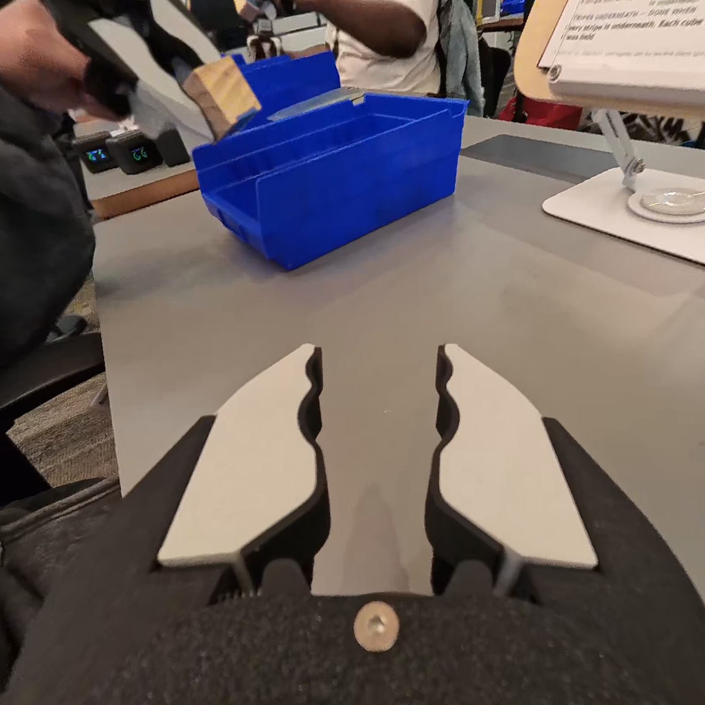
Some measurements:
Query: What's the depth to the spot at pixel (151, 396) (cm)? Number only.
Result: 31.8
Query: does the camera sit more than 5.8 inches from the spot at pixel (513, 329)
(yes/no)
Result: yes
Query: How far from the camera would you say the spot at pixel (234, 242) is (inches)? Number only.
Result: 20.5
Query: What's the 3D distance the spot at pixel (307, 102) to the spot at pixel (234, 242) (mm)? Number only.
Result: 513
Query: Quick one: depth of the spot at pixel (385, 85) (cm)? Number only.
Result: 124.5
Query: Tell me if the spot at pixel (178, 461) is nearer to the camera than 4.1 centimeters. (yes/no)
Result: no
